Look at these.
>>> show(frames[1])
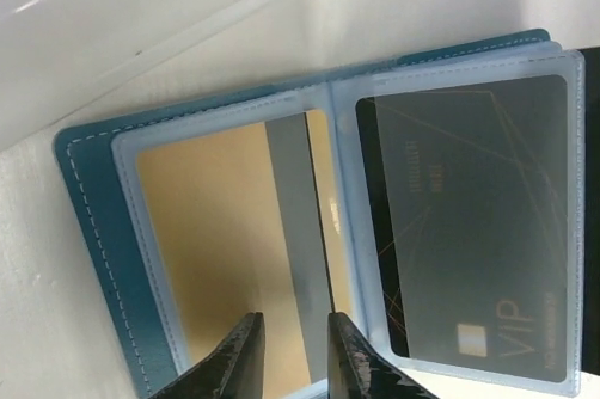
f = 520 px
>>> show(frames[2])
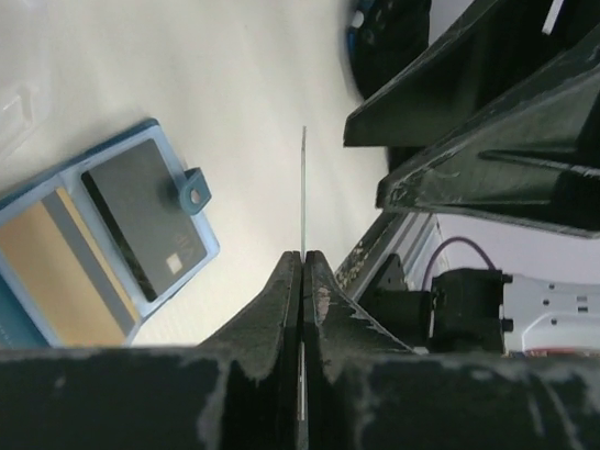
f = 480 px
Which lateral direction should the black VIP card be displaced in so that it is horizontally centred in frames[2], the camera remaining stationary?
Right
